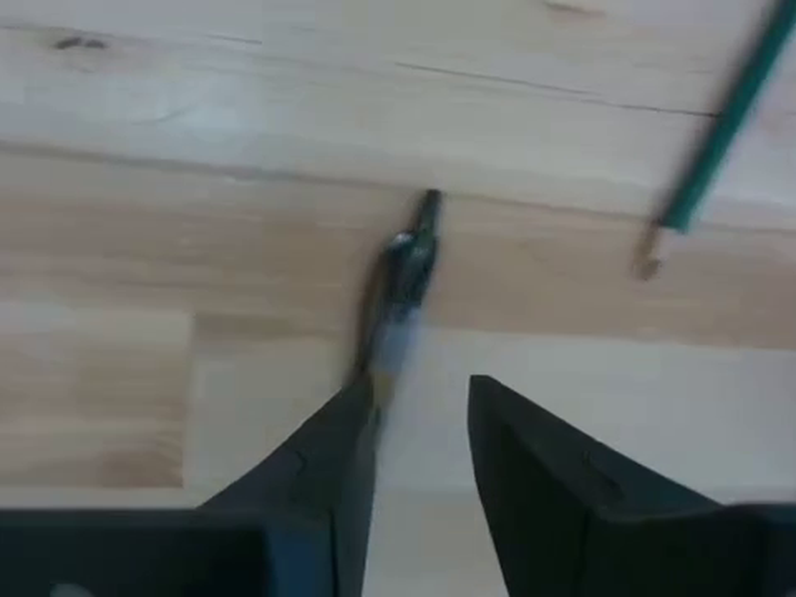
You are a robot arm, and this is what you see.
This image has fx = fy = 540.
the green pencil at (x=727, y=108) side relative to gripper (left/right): Right.
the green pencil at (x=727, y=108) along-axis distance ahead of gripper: 6.5cm.
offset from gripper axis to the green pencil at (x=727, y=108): Right 9.1cm and up 5.4cm.
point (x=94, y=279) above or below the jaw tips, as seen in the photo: Above.
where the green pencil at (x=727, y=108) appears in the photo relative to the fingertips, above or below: Above.
